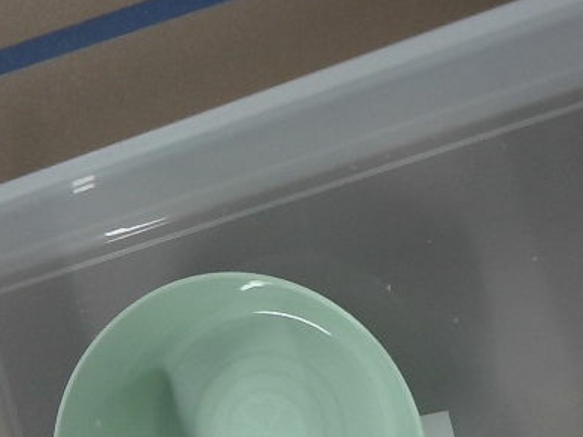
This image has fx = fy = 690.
Q1. From this vantage point, how far off is the mint-green bowl near (x=236, y=428)? Roughly is fine.
A1. 26 cm

Q2. point (x=458, y=333) or point (x=574, y=0) nearer to camera
A2. point (x=574, y=0)

Q3. distance from camera to point (x=503, y=239)? Roughly is fine.
A3. 24 cm

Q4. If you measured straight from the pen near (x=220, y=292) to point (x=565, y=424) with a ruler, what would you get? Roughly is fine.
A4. not in the image

